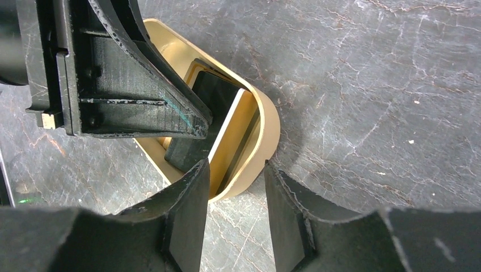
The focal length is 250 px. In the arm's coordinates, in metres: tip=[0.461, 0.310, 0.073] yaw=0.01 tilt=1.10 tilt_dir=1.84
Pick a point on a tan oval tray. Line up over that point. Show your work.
Tan oval tray: at (177, 49)
Going straight down, the gripper lands at: (247, 165)
Gap right in the image: about -0.100 m
Gap up in the image: about 0.126 m
Image right, in the arm's axes = (cos(yaw), sin(yaw)) = (cos(0.01), sin(0.01)) = (1.000, 0.010)
Image up, in the arm's axes = (-sin(yaw), cos(yaw)) = (-0.010, 1.000)
Move = gap right * image right + gap up * image up = -0.100 * (1.000, 0.010) + 0.126 * (-0.010, 1.000) = (-0.101, 0.125) m
Goal = tip + move = (0.461, 0.310) + (-0.101, 0.125) = (0.360, 0.435) m
Length of the move = sqrt((-0.101)^2 + 0.125^2) = 0.161 m
Lined up before the move (within 0.02 m)? 0.161 >= 0.02, so no
